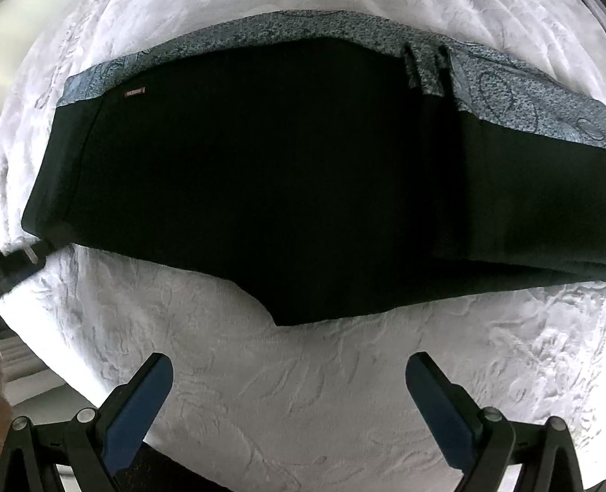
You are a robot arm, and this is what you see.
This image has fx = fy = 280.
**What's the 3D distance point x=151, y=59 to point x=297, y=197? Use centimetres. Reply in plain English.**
roughly 17 cm

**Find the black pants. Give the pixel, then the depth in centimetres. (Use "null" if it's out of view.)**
x=296, y=185, 15 cm

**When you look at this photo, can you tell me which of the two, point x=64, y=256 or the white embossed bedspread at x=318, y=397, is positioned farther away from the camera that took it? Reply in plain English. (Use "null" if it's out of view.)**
The farther one is point x=64, y=256.

